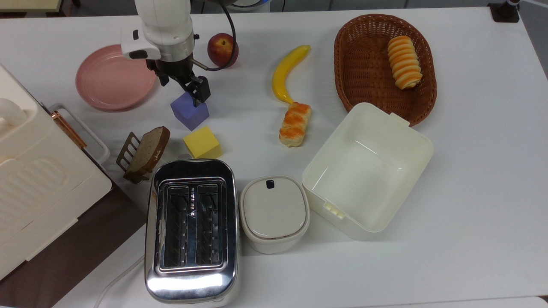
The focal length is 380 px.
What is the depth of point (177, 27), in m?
0.634
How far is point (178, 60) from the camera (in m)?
0.721
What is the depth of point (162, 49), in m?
0.672
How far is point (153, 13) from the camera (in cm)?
59.5
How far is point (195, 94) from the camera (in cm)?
81.7
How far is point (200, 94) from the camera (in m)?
0.794
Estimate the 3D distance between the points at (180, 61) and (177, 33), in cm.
8.0
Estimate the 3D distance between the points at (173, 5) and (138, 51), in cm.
13.0
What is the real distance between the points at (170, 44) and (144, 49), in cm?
5.0
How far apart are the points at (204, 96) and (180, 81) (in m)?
0.058
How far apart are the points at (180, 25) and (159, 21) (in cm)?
3.7
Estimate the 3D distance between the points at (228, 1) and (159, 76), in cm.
26.6
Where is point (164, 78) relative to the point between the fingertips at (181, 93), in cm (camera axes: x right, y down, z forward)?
-3.4, -3.1, -1.5
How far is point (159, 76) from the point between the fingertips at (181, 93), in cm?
6.0
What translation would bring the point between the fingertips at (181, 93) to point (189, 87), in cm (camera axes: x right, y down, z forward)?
3.4, -0.3, -6.5
